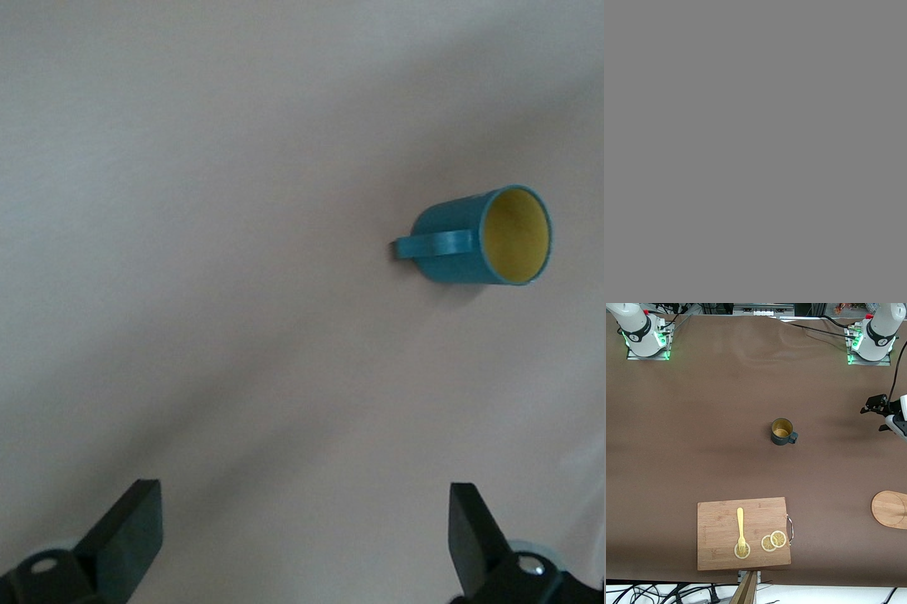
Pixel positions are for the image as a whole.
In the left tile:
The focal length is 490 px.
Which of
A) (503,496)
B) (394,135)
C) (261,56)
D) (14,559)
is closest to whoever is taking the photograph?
(14,559)

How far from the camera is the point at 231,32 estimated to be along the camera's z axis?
373mm

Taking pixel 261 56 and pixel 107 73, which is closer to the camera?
pixel 107 73

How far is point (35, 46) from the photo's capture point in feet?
1.060

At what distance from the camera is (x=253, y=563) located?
393 millimetres

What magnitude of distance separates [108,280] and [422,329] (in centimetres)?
27.2

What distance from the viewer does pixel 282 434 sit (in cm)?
40.0

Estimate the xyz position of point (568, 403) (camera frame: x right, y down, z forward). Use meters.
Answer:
(0.310, 0.118, 0.544)

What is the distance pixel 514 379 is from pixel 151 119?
16.75 inches

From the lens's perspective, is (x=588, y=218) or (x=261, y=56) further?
(x=588, y=218)

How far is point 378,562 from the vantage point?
0.441 meters

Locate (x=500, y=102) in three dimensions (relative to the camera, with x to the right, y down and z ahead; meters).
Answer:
(0.203, -0.204, 0.485)

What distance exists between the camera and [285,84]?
0.392 meters

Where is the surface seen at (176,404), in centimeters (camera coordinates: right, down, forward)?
(-9.2, 7.6, 36.5)

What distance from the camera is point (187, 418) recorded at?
0.369 metres

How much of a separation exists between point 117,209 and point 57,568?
10.96 inches

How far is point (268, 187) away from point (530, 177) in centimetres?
29.9

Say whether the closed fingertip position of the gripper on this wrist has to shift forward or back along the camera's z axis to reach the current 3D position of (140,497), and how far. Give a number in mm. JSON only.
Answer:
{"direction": "back", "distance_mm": 25}

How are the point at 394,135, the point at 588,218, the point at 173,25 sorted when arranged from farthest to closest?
the point at 588,218
the point at 394,135
the point at 173,25

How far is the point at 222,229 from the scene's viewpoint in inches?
14.77

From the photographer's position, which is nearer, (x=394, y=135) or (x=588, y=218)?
(x=394, y=135)

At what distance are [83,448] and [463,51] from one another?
0.476m

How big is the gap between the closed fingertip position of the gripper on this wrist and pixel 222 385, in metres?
0.224

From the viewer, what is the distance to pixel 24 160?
323mm

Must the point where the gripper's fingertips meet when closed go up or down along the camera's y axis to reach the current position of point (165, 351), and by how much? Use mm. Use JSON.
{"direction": "up", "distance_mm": 28}

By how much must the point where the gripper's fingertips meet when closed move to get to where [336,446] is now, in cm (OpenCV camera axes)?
(2.9, 6.2, 25.6)

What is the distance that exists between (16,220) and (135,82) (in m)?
0.123
